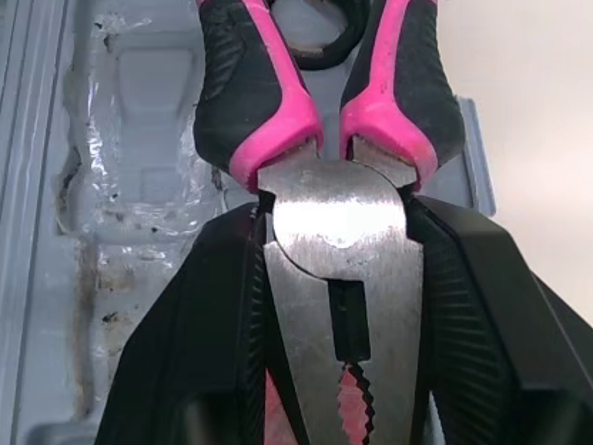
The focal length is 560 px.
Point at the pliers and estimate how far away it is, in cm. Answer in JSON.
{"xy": [342, 261], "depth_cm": 7.8}
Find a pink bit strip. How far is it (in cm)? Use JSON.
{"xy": [295, 123], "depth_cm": 8.8}
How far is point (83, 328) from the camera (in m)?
0.17
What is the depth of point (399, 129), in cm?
9.0
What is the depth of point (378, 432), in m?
0.07
